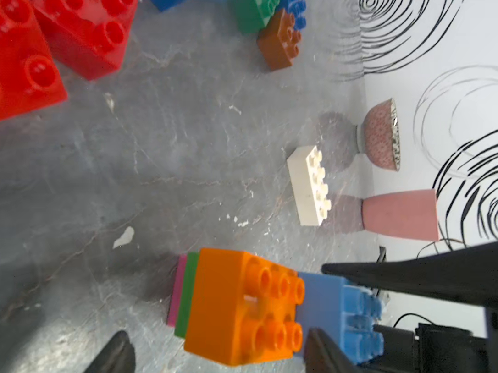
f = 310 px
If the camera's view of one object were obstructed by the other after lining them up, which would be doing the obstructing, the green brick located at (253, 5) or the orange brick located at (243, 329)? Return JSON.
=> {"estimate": "the orange brick"}
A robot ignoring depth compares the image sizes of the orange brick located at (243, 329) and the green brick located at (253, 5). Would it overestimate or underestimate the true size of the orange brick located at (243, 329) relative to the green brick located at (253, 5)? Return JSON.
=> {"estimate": "overestimate"}
